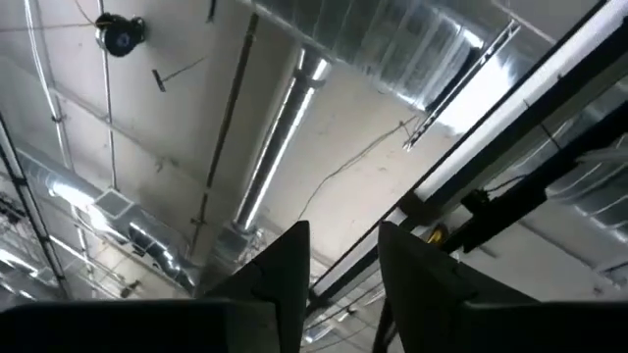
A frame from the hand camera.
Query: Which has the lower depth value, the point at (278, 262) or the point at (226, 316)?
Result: The point at (226, 316), by the look of it.
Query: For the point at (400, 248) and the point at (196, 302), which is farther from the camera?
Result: That would be the point at (400, 248).
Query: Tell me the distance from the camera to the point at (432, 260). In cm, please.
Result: Somewhere near 7.5 centimeters.
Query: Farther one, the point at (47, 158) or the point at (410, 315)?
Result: That would be the point at (47, 158).
